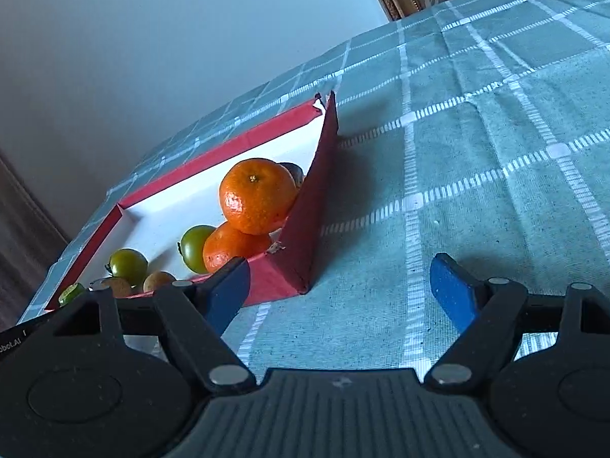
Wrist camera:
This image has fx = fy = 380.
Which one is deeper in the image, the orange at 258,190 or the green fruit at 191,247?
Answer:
The green fruit
